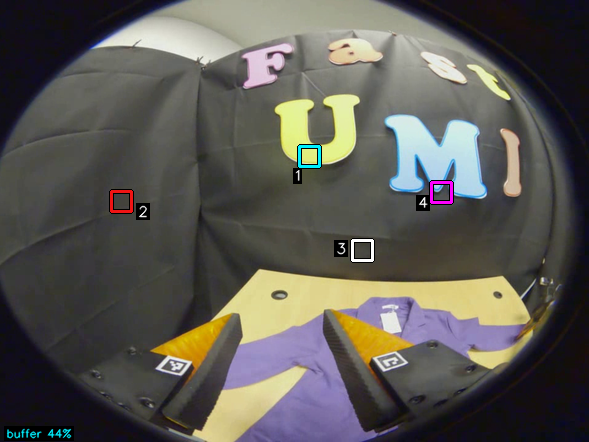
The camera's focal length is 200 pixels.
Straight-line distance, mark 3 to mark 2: 97.4 centimetres.
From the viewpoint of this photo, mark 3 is 71.6 centimetres away.
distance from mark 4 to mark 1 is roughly 52.6 centimetres
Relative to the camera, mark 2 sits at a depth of 53.9 centimetres.
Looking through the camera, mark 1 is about 71.0 centimetres away.
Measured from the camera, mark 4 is 55.9 centimetres away.
